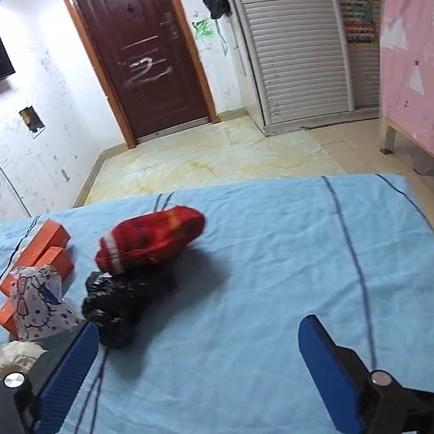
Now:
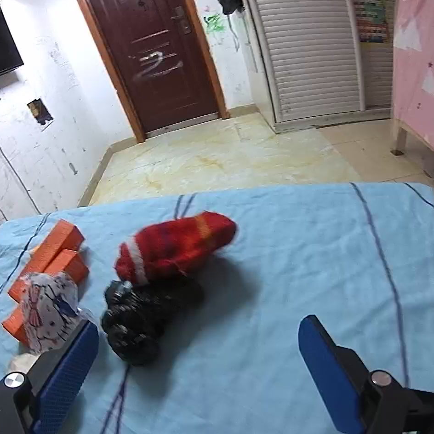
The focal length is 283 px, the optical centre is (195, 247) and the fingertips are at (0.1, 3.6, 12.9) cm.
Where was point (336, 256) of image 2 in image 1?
[303, 244]
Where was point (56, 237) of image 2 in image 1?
[43, 236]
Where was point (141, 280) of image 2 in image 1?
[116, 268]
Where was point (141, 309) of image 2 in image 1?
[116, 295]
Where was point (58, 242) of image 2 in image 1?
[45, 240]
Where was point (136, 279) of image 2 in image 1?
[112, 268]
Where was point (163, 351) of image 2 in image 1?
[139, 335]
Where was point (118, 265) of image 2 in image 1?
[98, 256]
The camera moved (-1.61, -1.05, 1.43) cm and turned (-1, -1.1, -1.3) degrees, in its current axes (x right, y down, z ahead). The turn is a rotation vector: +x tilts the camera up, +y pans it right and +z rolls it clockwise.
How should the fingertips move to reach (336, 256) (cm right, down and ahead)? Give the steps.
In image 1: (303, 244)
Lens distortion: too large to triangulate
Estimated depth: about 18.2 cm
Right of the camera: about 9.9 cm
Down from the camera: about 0.6 cm
Offset = (right, down, depth) - fingertips = (9.9, 0.6, 18.2) - (0.1, 3.6, 12.9) = (9.8, -3.0, 5.3) cm
Would the fingertips close on that exact spot? no
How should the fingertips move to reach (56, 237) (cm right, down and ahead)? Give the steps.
In image 1: (43, 236)
Lens distortion: too large to triangulate
Estimated depth: about 24.5 cm
Right of the camera: about -13.2 cm
Down from the camera: about -0.9 cm
Offset = (right, down, depth) - fingertips = (-13.2, -0.9, 24.5) - (0.1, 3.6, 12.9) = (-13.3, -4.5, 11.6) cm
Would the fingertips close on that exact spot? no
